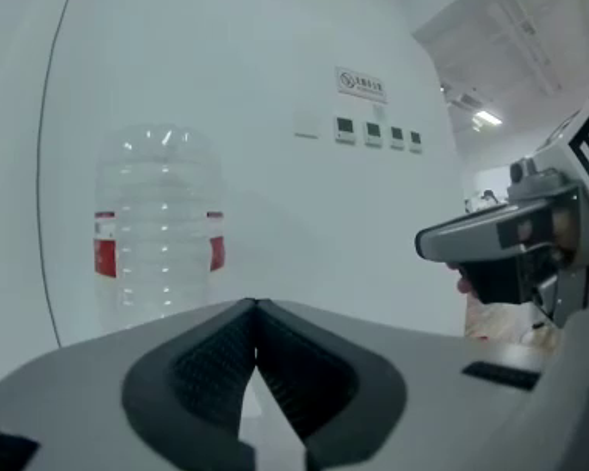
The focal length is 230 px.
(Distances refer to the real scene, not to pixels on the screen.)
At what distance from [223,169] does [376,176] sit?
1.824 ft

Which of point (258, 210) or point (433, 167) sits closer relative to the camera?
point (258, 210)

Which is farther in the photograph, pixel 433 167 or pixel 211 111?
pixel 433 167

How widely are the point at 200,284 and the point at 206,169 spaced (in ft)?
0.639

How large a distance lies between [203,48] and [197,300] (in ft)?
2.317

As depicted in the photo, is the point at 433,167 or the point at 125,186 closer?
the point at 125,186

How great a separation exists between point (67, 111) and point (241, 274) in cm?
65.3

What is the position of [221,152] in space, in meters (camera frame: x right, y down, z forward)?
(-0.194, -0.225, 0.580)

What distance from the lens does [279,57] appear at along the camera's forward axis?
648 mm

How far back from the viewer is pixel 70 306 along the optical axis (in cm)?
41.5

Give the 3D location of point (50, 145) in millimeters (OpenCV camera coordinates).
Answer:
(-606, -199, 358)

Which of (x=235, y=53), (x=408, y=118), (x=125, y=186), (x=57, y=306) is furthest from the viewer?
(x=408, y=118)

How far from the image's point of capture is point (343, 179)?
0.771m

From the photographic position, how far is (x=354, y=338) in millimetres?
79

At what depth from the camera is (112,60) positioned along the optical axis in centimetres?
40.4

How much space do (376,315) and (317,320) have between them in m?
0.852

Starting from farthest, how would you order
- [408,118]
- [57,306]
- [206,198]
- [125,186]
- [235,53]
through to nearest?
[408,118]
[235,53]
[57,306]
[206,198]
[125,186]

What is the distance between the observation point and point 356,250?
31.53 inches

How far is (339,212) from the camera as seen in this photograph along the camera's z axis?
76.4cm

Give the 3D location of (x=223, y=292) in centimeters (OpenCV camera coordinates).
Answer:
(-18.2, 15.6, 60.2)

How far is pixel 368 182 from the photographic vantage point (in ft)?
2.700

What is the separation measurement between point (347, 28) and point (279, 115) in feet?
2.070

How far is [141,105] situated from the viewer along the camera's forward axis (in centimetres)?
46.4
